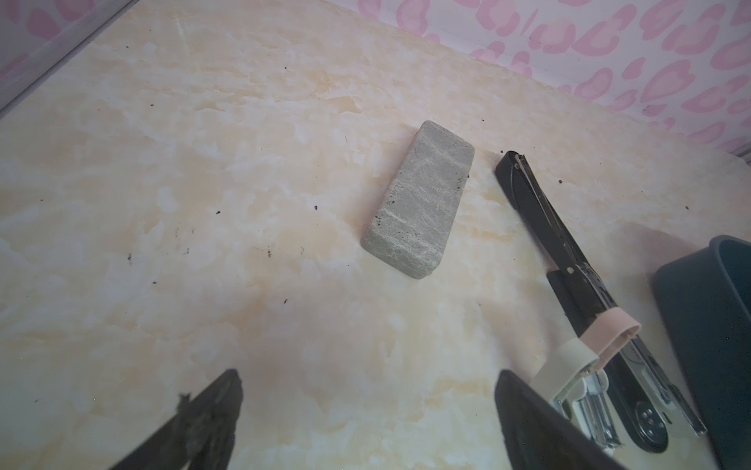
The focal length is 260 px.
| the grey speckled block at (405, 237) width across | 2.6 inches |
